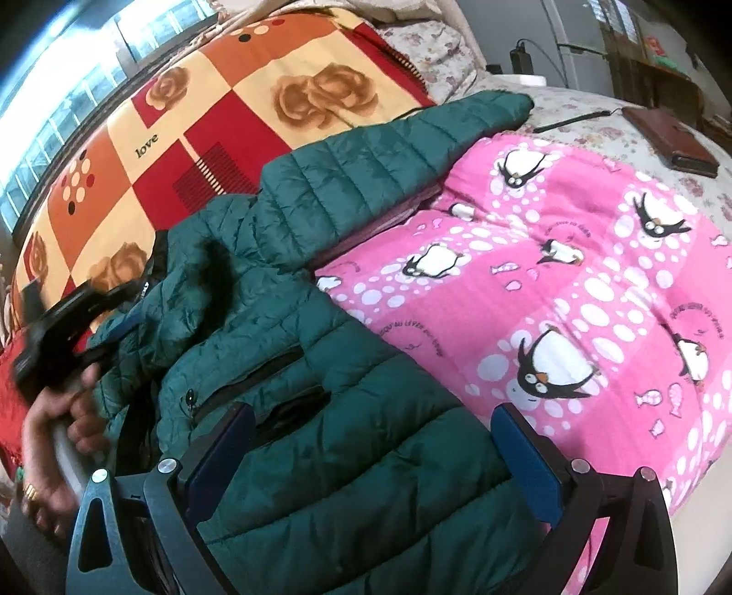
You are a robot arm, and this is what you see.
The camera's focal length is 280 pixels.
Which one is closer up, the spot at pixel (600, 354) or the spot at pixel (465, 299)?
The spot at pixel (600, 354)
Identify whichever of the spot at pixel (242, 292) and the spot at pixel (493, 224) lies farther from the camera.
The spot at pixel (242, 292)
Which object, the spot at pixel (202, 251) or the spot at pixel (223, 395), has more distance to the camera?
The spot at pixel (202, 251)
